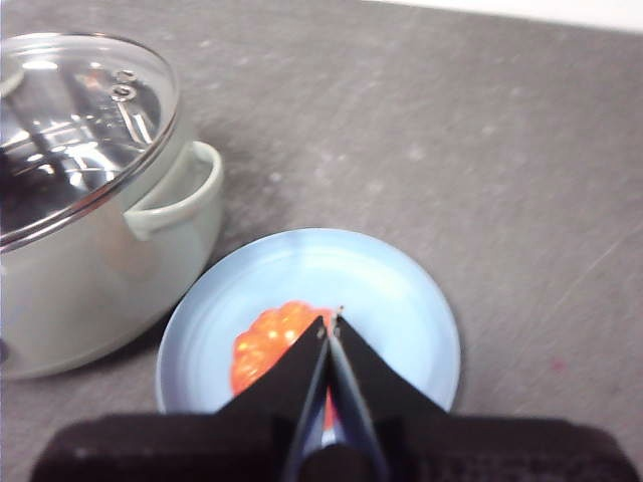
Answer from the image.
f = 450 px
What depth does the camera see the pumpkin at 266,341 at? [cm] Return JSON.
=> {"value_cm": 27.2}
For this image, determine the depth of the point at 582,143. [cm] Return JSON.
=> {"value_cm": 46.2}
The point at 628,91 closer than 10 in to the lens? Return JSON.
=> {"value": false}
